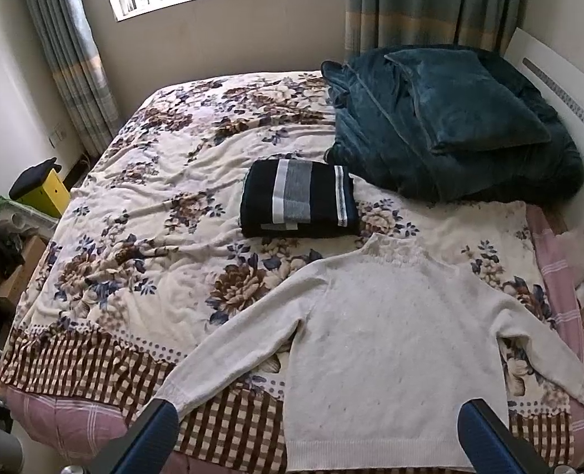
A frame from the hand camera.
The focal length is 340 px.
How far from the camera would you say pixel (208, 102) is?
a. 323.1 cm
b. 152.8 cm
b
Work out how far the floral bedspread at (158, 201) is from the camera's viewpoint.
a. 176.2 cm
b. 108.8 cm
b
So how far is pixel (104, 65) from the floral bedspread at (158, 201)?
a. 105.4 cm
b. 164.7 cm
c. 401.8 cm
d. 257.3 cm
b
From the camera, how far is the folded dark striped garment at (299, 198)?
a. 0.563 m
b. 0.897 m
b
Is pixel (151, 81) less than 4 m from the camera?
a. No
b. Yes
b
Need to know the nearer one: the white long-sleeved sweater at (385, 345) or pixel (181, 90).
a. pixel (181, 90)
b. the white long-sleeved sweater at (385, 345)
b
